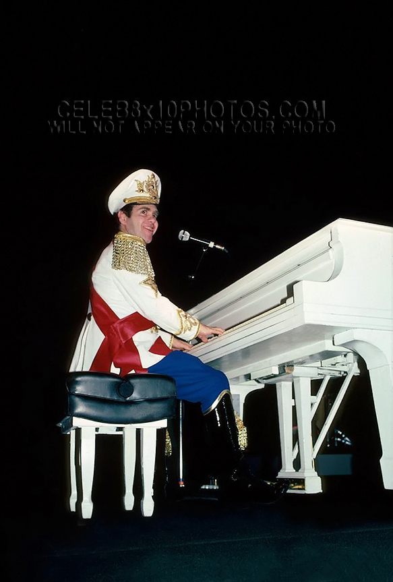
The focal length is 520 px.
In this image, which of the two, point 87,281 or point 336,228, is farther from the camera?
point 87,281

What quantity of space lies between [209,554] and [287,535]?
290mm

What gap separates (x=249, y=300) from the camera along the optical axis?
2.51 m

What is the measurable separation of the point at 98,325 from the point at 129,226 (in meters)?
0.47

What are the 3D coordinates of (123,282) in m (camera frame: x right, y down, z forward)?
(-0.30, -0.04, 2.08)

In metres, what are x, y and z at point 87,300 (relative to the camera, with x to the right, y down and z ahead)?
(-0.68, 0.06, 3.20)

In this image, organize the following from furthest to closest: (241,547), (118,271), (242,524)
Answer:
(118,271) → (242,524) → (241,547)

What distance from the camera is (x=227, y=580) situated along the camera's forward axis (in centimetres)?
106

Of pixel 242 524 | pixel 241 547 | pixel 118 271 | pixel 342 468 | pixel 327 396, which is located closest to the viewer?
pixel 241 547

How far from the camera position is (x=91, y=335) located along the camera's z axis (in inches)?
84.3

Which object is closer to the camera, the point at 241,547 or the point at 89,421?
the point at 241,547

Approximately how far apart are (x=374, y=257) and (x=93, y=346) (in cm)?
115

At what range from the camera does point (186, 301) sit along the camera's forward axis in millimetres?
3822

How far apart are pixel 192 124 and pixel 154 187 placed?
1.87 metres

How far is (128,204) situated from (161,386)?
33.1 inches

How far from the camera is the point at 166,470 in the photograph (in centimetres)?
254

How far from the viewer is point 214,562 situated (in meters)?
1.17

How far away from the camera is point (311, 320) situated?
1.70 meters

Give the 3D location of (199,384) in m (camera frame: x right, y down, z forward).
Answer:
(0.01, 0.38, 2.11)

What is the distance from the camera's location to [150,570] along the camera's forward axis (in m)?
1.11

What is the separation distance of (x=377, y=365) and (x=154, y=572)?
1016 mm

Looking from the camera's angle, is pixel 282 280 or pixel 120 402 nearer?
pixel 120 402

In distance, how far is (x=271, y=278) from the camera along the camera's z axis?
2.33 m
